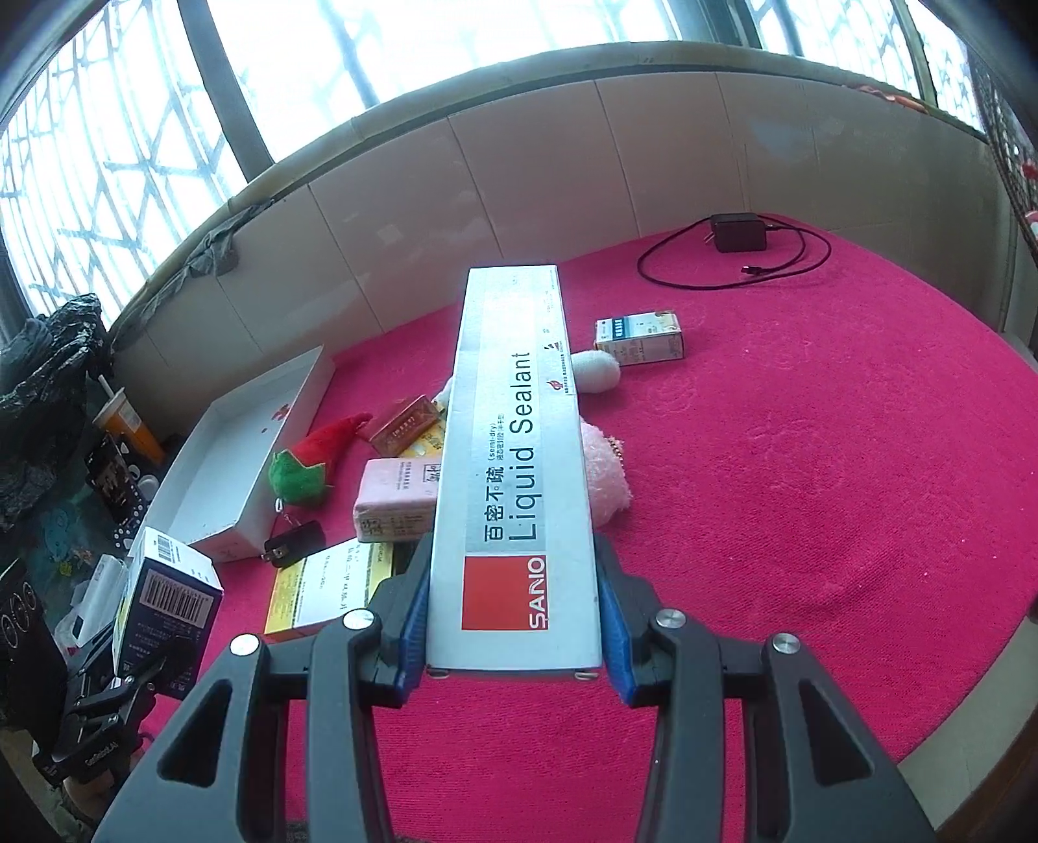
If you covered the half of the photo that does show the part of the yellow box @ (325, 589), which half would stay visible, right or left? right
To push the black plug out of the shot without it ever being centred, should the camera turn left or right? right
